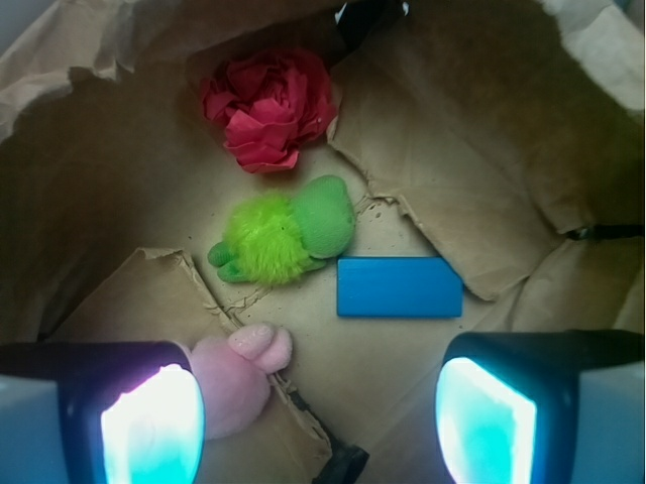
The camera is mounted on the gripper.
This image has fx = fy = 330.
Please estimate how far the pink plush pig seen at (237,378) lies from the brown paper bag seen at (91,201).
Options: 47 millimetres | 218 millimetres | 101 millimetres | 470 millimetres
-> 101 millimetres
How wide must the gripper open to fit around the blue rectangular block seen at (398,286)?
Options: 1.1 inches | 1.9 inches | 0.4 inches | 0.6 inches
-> 1.1 inches
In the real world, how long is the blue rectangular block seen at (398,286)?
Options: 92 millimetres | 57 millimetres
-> 57 millimetres
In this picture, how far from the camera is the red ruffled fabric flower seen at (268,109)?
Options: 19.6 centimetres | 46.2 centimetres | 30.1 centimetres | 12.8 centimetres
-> 12.8 centimetres
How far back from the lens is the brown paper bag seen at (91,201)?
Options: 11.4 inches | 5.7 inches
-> 5.7 inches
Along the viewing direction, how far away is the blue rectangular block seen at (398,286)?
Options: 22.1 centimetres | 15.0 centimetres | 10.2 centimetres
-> 15.0 centimetres
